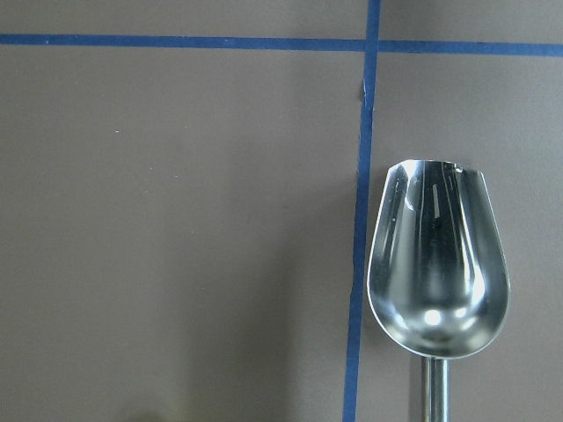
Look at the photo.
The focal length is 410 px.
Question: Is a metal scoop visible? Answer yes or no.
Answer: Yes

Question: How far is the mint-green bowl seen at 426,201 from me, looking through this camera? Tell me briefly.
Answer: I can't tell, because I don't see any mint-green bowl.

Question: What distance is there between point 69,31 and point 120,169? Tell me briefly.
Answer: Looks like 13.5 centimeters.

